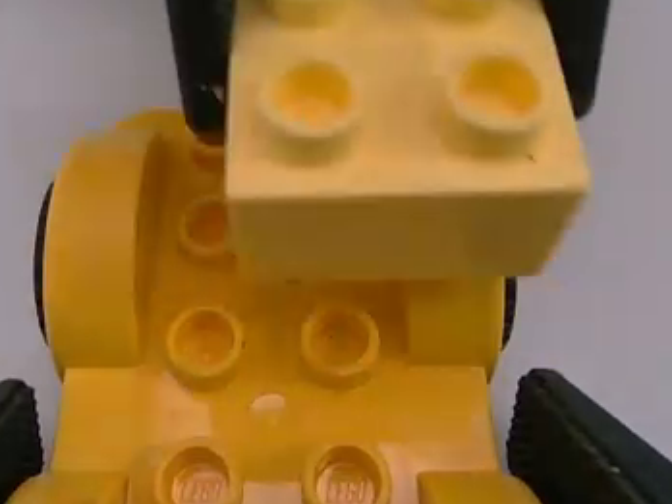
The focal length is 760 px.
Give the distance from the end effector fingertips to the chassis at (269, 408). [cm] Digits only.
0.7
